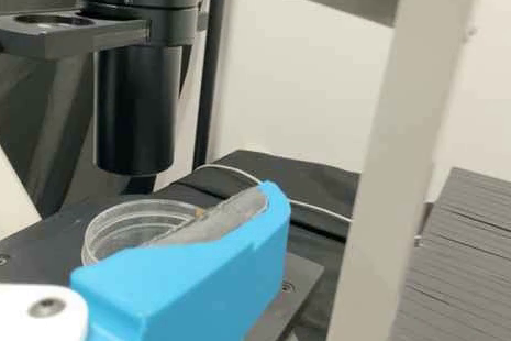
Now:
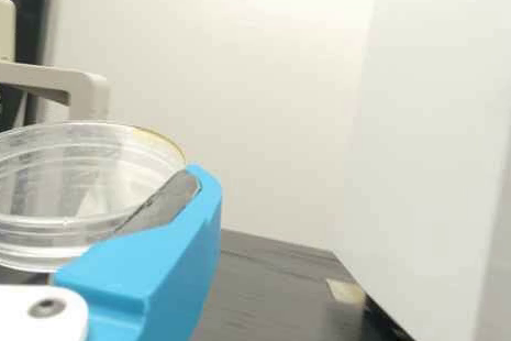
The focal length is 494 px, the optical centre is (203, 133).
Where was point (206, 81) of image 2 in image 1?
out of view
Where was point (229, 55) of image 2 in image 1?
out of view
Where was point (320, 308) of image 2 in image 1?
out of view
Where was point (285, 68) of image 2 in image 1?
out of view
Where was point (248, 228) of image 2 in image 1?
out of view
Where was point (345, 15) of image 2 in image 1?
out of view
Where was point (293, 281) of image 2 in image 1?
out of view
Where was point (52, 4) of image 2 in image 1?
out of view
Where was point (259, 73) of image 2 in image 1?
out of view
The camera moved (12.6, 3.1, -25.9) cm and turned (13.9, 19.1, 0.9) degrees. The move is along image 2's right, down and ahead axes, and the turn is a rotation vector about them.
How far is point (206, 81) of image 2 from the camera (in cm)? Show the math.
In image 1: out of view, so can't triangulate
Estimated depth ≈ 110.6 cm
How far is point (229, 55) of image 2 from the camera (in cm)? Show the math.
In image 1: out of view, so can't triangulate
Estimated depth ≈ 109.5 cm
